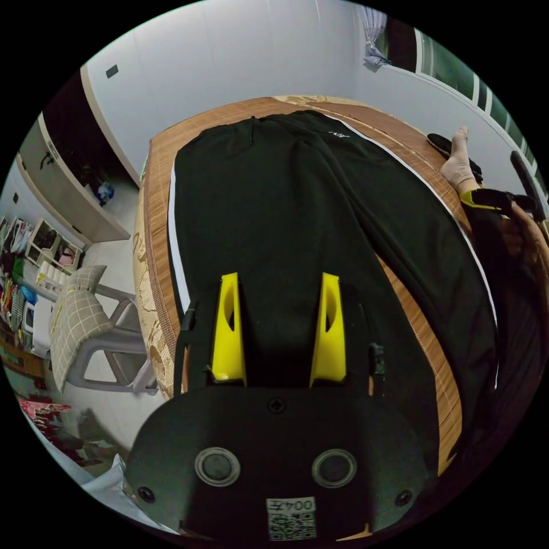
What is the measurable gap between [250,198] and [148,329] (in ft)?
0.894

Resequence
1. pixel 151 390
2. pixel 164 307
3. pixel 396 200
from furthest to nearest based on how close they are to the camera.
pixel 151 390 → pixel 396 200 → pixel 164 307

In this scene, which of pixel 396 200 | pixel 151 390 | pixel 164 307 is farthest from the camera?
pixel 151 390

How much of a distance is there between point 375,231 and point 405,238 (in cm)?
6.3

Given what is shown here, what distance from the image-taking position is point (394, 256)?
0.207 meters

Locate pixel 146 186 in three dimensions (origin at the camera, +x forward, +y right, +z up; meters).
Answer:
(0.333, -0.387, 0.275)

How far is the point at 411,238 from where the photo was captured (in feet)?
0.715

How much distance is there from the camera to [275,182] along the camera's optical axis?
26.0 centimetres

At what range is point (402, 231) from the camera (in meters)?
0.221

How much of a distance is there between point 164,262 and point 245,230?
0.144m

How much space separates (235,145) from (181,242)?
31.7 centimetres

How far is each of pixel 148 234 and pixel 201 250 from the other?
162 millimetres

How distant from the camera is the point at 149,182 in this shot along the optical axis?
1.116 feet

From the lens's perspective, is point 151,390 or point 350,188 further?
point 151,390

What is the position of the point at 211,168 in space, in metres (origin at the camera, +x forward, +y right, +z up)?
(0.294, -0.148, 0.248)

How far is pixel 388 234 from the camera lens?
0.705 ft

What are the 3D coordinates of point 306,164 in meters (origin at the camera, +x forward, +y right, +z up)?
(0.260, 0.056, 0.219)

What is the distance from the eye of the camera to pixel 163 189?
30.9cm

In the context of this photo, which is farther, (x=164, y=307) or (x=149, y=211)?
(x=149, y=211)

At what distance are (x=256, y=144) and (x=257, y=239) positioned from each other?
11.87 inches

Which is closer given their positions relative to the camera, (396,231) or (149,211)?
(396,231)

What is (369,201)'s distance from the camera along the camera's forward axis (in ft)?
0.804

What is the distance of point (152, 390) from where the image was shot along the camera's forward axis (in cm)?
65.2
